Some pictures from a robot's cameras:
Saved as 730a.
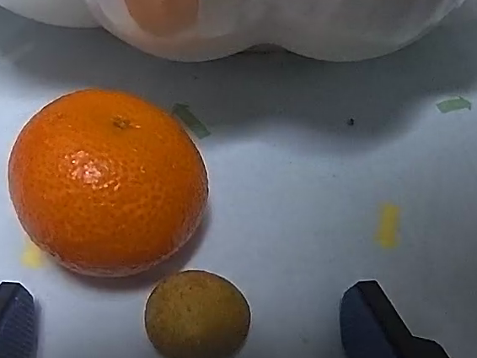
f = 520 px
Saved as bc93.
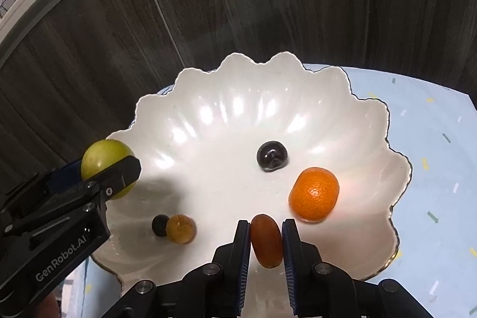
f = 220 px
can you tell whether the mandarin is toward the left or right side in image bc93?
Right
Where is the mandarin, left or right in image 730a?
Left
